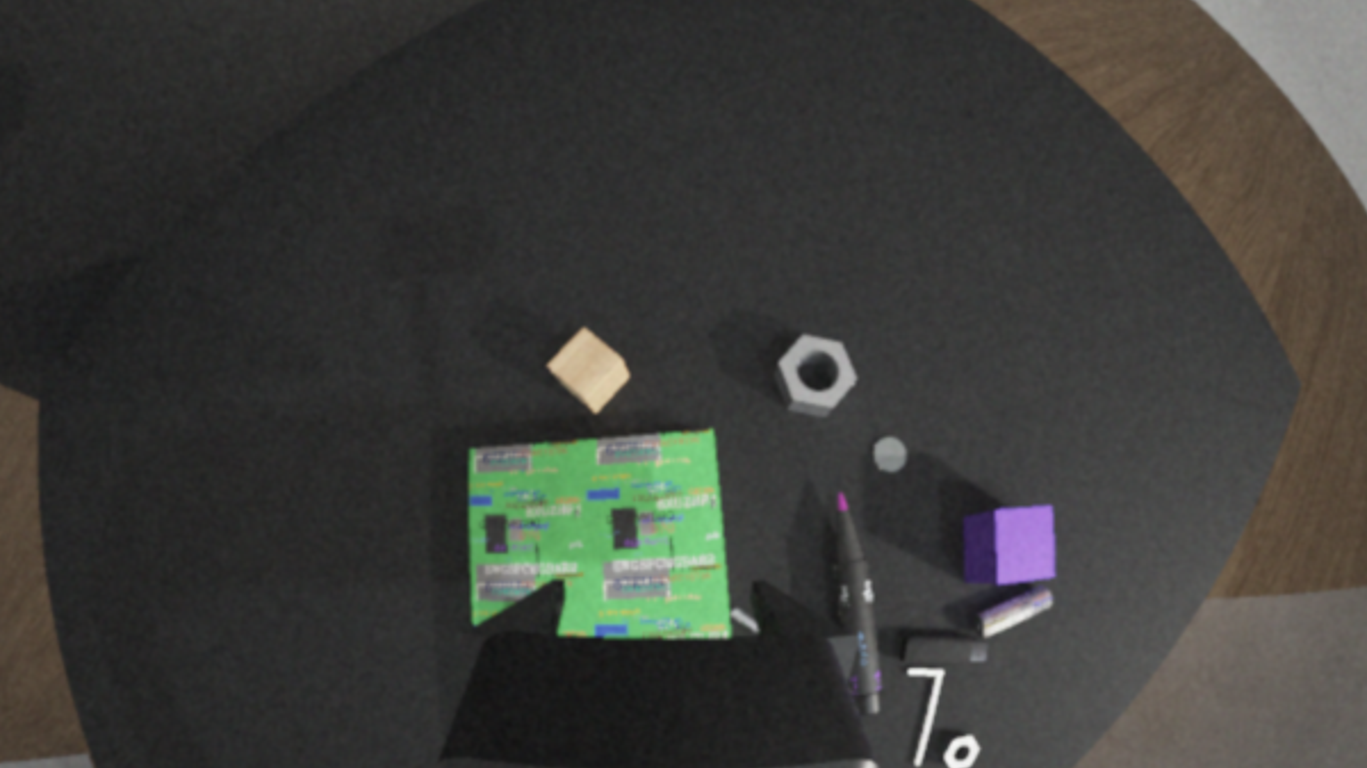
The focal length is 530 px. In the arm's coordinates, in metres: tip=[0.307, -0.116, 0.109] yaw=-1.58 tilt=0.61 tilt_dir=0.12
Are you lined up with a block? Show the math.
Block: at (588, 370)
Where the gripper would land if it went straight down: (674, 579)
Offset right in the picture ≈ -0.045 m
Offset up in the picture ≈ 0.110 m
Picture right, in the arm's axes = (cos(yaw), sin(yaw)) = (cos(-1.58), sin(-1.58)) = (-0.009, -1.000)
Picture up, in the arm's axes = (-sin(yaw), cos(yaw)) = (1.000, -0.009)
Move = offset right × picture right + offset up × picture up = -0.045 × (-0.009, -1.000) + 0.110 × (1.000, -0.009) = (0.110, 0.044) m
Goal = tip + move = (0.307, -0.116) + (0.110, 0.044) = (0.417, -0.072) m
Distance to move = √(0.110² + 0.044²) = 0.118 m
Lined up (within 0.02 m)? 0.118 ≥ 0.02, so no
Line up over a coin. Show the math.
Coin: at (889, 454)
Where the gripper would land if it went straight down: (674, 579)
Offset right in the picture ≈ 0.122 m
Offset up in the picture ≈ 0.065 m
Picture right, in the arm's axes = (cos(yaw), sin(yaw)) = (cos(-1.58), sin(-1.58)) = (-0.009, -1.000)
Picture up, in the arm's axes = (-sin(yaw), cos(yaw)) = (1.000, -0.009)
Move = offset right × picture right + offset up × picture up = 0.122 × (-0.009, -1.000) + 0.065 × (1.000, -0.009) = (0.064, -0.123) m
Goal = tip + move = (0.307, -0.116) + (0.064, -0.123) = (0.371, -0.239) m
Distance to move = √(0.064² + (-0.123)²) = 0.139 m
Lined up already (within 0.02 m)? 0.139 ≥ 0.02, so no
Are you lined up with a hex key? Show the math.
Hex key: at (930, 707)
Where the gripper would land if it went straight down: (674, 579)
Offset right in the picture ≈ 0.145 m
Offset up in the picture ≈ -0.084 m
Picture right, in the arm's axes = (cos(yaw), sin(yaw)) = (cos(-1.58), sin(-1.58)) = (-0.009, -1.000)
Picture up, in the arm's axes = (-sin(yaw), cos(yaw)) = (1.000, -0.009)
Move = offset right × picture right + offset up × picture up = 0.145 × (-0.009, -1.000) + (-0.084) × (1.000, -0.009) = (-0.085, -0.144) m
Goal = tip + move = (0.307, -0.116) + (-0.085, -0.144) = (0.222, -0.260) m
Distance to move = √((-0.085)² + (-0.144)²) = 0.167 m
Lined up (within 0.02 m)? 0.167 ≥ 0.02, so no
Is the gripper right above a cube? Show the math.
Cube: at (1008, 545)
Where the gripper would land if it went straight down: (674, 579)
Offset right in the picture ≈ 0.175 m
Offset up in the picture ≈ 0.007 m
Picture right, in the arm's axes = (cos(yaw), sin(yaw)) = (cos(-1.58), sin(-1.58)) = (-0.009, -1.000)
Picture up, in the arm's axes = (-sin(yaw), cos(yaw)) = (1.000, -0.009)
Move = offset right × picture right + offset up × picture up = 0.175 × (-0.009, -1.000) + 0.007 × (1.000, -0.009) = (0.005, -0.175) m
Goal = tip + move = (0.307, -0.116) + (0.005, -0.175) = (0.312, -0.291) m
Distance to move = √(0.005² + (-0.175)²) = 0.175 m
Lined up (within 0.02 m)? 0.175 ≥ 0.02, so no
